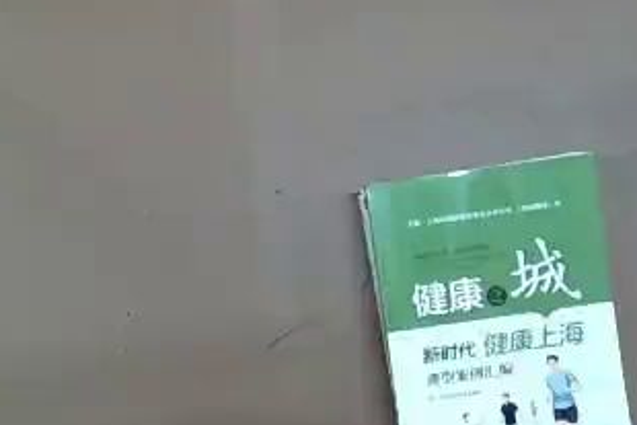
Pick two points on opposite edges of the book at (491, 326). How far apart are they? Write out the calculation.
Real size ≈ 17.3 cm
Edges: (385, 341), (613, 310)
Apparent size = √((613 - 385)² + (341 - 310)²) = 230 px
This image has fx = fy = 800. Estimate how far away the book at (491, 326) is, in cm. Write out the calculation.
Distance from the camera = focal length · real size / apparent size = 800 · 17.3 / 230 = 60.2 cm
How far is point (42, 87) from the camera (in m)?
0.642
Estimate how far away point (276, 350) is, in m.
0.640
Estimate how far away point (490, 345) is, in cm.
59.9
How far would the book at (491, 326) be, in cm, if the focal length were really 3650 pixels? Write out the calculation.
Distance from the camera = focal length · real size / apparent size = 3650 · 17.3 / 230 = 274.5 cm
